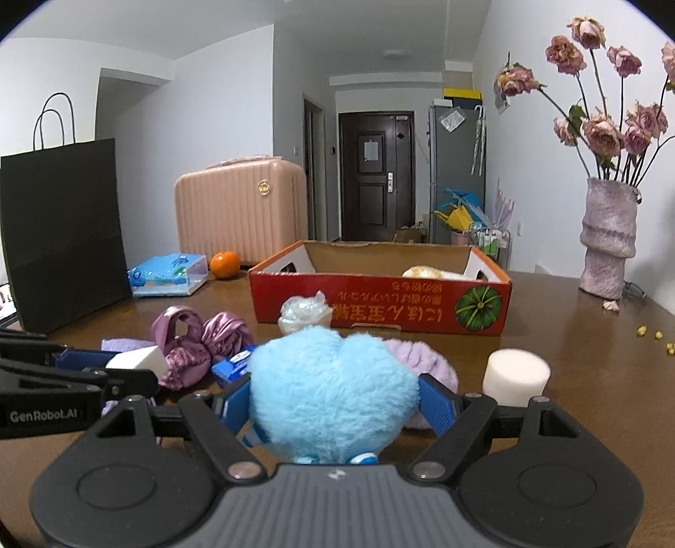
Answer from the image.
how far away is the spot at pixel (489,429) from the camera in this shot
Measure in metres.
0.081 metres
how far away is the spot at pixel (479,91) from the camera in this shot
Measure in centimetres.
245.7 centimetres
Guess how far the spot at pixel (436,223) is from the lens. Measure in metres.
2.946 metres
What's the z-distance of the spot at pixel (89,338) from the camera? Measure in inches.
14.4 inches
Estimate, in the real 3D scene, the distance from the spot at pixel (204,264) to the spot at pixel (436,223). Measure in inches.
108.6 inches
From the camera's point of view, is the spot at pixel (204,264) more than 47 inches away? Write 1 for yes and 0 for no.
0
